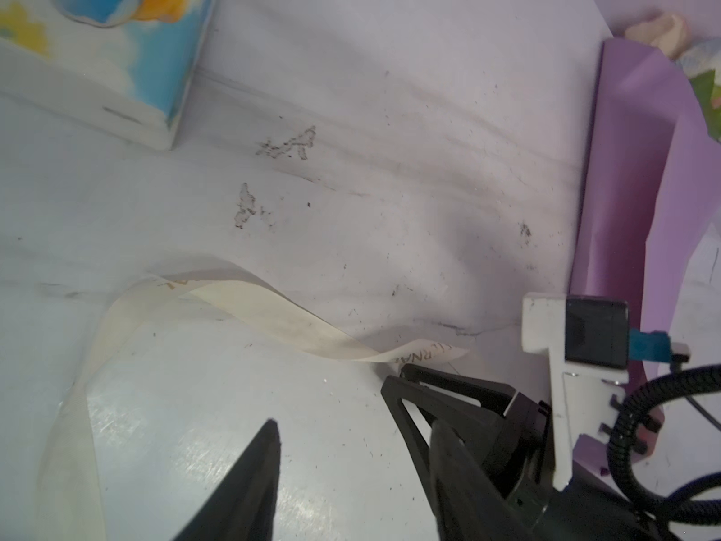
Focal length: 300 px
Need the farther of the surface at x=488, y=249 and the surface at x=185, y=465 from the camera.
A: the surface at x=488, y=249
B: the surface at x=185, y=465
A
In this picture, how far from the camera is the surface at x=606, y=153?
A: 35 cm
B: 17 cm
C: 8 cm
A
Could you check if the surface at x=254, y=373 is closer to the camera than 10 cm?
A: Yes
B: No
B
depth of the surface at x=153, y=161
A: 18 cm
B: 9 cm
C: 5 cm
A
